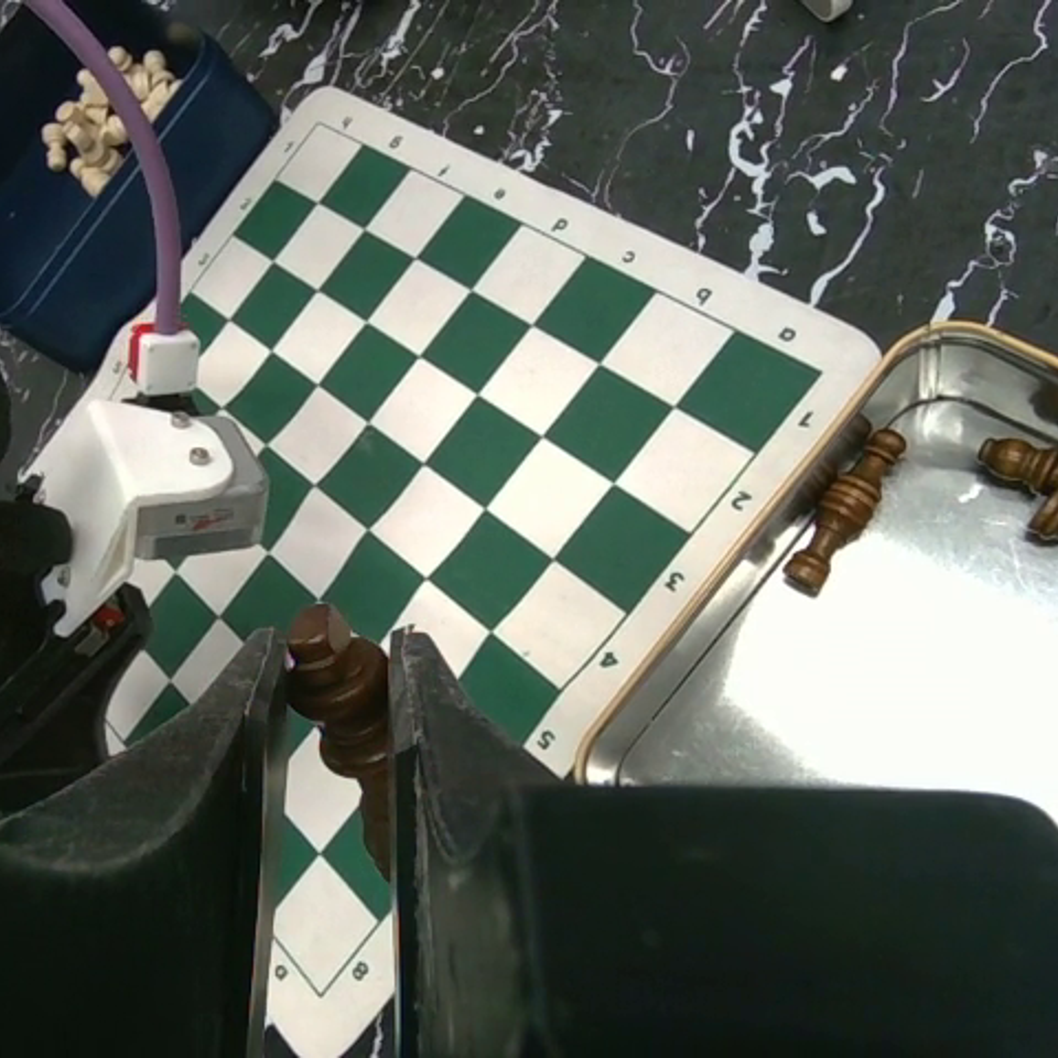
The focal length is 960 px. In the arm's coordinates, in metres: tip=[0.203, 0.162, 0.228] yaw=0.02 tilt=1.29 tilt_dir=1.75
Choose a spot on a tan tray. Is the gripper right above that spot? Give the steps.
Tan tray: at (988, 666)
Spot straight below the gripper: (339, 652)
Offset right in the picture ≈ 0.104 m
Offset up in the picture ≈ 0.029 m
Picture right, in the arm's axes = (cos(yaw), sin(yaw)) = (cos(0.02), sin(0.02)) = (1.000, 0.020)
Picture up, in the arm's axes = (-sin(yaw), cos(yaw)) = (-0.020, 1.000)
Move = offset right × picture right + offset up × picture up = 0.104 × (1.000, 0.020) + 0.029 × (-0.020, 1.000) = (0.103, 0.031) m
New position = tip + move = (0.203, 0.162) + (0.103, 0.031) = (0.306, 0.193) m
Length of the move = √(0.103² + 0.031²) = 0.108 m
Lined up (within 0.02 m)? 0.108 ≥ 0.02, so no
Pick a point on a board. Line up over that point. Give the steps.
Board: at (527, 397)
Spot straight below the gripper: (339, 652)
Offset right in the picture ≈ -0.034 m, after correcting for the viewing angle (in raw pixels, the point is right of the landing spot)
Offset up in the picture ≈ 0.159 m
Picture right, in the arm's axes = (cos(yaw), sin(yaw)) = (cos(0.02), sin(0.02)) = (1.000, 0.020)
Picture up, in the arm's axes = (-sin(yaw), cos(yaw)) = (-0.020, 1.000)
Move = offset right × picture right + offset up × picture up = -0.034 × (1.000, 0.020) + 0.159 × (-0.020, 1.000) = (-0.037, 0.158) m
New position = tip + move = (0.203, 0.162) + (-0.037, 0.158) = (0.166, 0.320) m
Length of the move = √((-0.037)² + 0.158²) = 0.162 m
Already lined up (within 0.02 m)? 0.162 ≥ 0.02, so no
